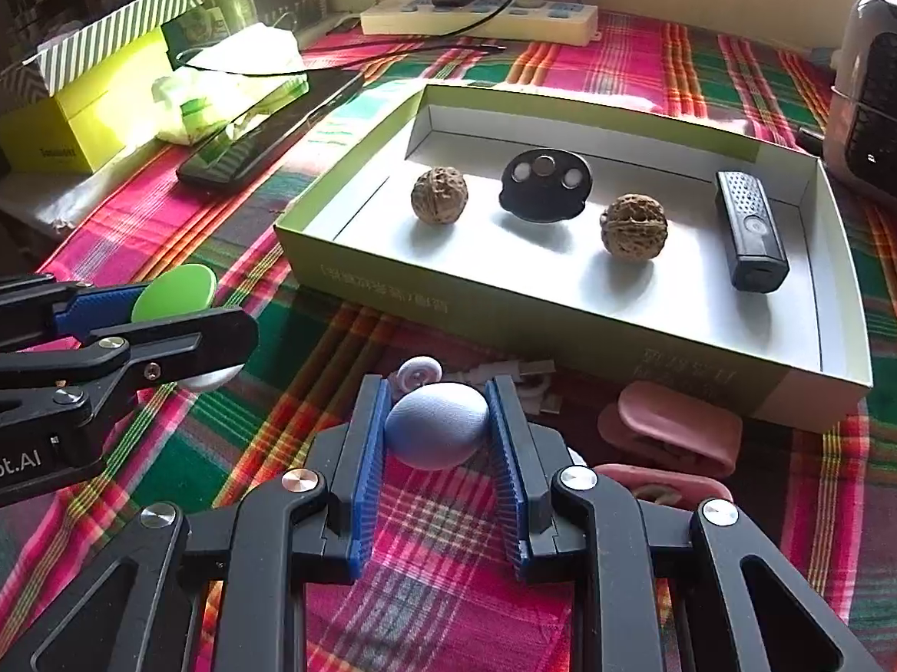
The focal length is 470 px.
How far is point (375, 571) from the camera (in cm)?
12.6
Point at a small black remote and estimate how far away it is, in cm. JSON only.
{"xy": [749, 228], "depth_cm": 17.5}
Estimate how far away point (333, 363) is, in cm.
18.7
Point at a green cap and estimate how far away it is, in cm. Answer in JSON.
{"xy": [175, 293], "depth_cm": 13.8}
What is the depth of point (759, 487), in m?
0.123
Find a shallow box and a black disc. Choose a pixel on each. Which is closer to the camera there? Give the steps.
Shallow box: pixel (512, 315), depth ≈ 15.9 cm
Black disc: pixel (543, 185), depth ≈ 21.9 cm
Compare the depths: 15.9 < 21.9
Closer: shallow box
